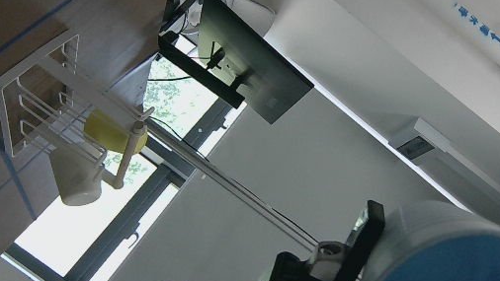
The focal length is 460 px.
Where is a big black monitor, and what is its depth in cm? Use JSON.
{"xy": [241, 69], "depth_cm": 120.4}
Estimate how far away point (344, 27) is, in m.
2.469
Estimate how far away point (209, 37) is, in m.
1.192
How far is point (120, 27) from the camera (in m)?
0.810
